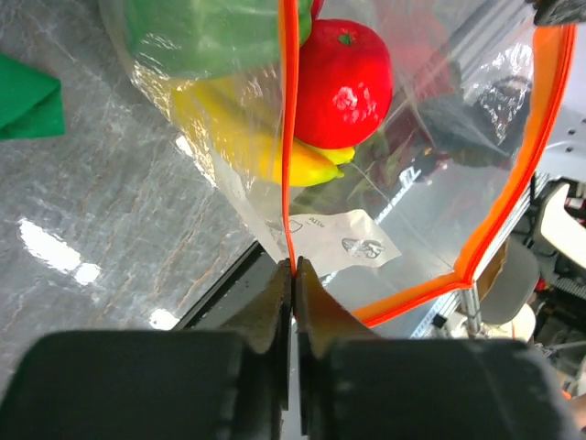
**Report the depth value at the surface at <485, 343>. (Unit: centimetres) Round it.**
4 cm.

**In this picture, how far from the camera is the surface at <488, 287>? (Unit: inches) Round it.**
50 in.

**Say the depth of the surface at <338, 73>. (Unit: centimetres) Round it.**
20 cm.

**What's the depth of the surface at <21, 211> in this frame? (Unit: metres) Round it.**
0.25 m.

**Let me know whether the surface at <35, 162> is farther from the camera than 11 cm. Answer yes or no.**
Yes.

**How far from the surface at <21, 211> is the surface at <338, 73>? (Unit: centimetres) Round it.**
23 cm.

